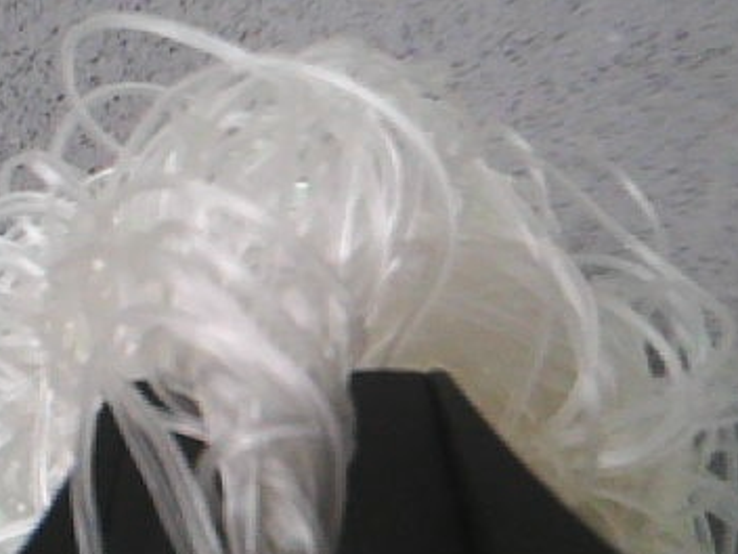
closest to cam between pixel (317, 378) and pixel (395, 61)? Pixel (317, 378)
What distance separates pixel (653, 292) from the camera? 11.5 inches
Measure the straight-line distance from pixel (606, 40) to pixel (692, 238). 2.7 inches
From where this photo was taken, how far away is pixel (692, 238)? 11.9 inches
